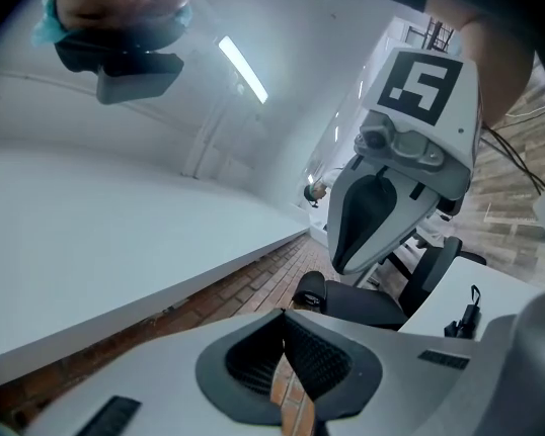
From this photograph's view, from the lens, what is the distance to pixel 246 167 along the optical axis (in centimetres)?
306.7

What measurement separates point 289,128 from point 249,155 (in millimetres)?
1054

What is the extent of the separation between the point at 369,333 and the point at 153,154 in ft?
6.93

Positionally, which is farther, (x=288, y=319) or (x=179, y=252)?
(x=179, y=252)

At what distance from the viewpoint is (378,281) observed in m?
1.86

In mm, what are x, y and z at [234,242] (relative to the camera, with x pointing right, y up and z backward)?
(-197, -124, -769)

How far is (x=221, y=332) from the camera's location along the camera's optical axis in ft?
0.22

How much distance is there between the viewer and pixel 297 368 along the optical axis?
7.5 centimetres

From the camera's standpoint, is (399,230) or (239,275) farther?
(239,275)

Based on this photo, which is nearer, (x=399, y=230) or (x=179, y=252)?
(x=399, y=230)

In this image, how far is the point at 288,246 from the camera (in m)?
1.63

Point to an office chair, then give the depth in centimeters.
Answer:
(384, 300), 68.7 centimeters

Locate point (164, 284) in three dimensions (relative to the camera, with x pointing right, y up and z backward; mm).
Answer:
(-280, -165, -325)

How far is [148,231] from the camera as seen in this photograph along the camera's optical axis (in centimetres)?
47.7

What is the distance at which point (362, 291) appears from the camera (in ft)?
2.63

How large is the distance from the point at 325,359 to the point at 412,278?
3.892 ft

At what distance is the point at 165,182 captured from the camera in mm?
1096

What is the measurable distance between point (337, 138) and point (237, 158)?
3.06 m
